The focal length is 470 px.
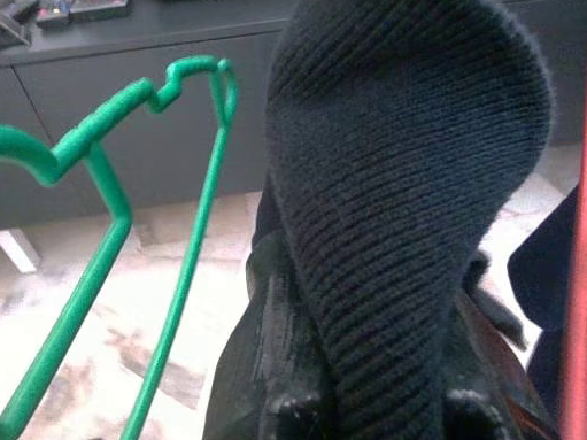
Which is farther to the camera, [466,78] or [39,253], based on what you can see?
[39,253]

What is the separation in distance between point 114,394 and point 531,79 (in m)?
0.96

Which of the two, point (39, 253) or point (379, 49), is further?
point (39, 253)

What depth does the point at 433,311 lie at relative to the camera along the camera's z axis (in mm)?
59

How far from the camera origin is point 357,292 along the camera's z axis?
57 mm

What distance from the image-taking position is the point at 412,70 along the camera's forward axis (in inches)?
2.57

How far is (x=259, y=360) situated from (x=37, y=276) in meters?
1.21

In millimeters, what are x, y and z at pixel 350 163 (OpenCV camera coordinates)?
(8, -8, 63)

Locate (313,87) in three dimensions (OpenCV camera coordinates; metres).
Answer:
(0.003, -0.020, 0.071)

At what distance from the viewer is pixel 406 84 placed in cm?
6.5

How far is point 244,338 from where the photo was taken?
0.227 feet

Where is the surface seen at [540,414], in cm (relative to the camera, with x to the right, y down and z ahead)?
(3.3, 2.6, 6.2)

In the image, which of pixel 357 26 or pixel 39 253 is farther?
pixel 39 253

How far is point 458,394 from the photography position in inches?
2.28

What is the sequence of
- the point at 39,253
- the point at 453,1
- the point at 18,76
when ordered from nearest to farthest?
the point at 453,1 < the point at 18,76 < the point at 39,253

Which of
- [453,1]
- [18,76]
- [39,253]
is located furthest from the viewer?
[39,253]

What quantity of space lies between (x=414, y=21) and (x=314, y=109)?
19 millimetres

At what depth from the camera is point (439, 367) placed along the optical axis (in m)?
0.06

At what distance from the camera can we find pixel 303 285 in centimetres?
6.4

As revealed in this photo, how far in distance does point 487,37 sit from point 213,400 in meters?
0.06

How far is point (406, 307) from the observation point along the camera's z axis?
0.06 m
